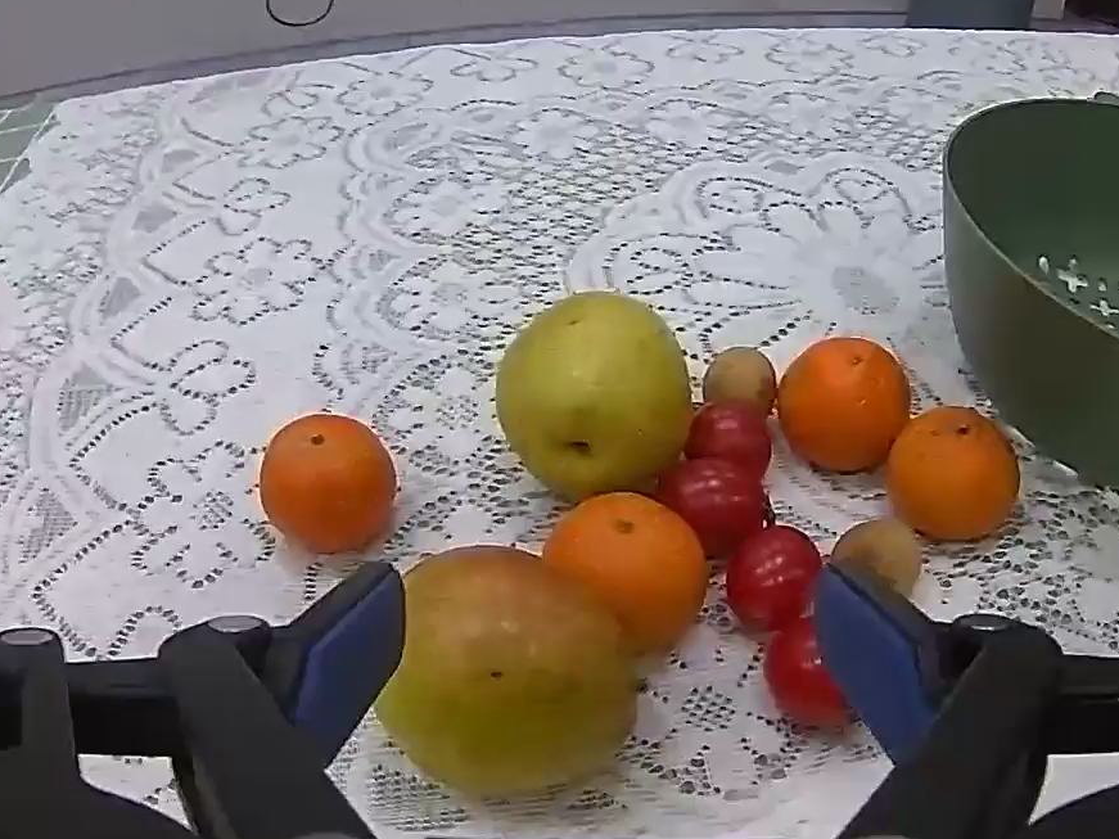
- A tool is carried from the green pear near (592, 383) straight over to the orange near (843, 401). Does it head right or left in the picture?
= right
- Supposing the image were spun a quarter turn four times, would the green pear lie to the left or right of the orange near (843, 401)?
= left
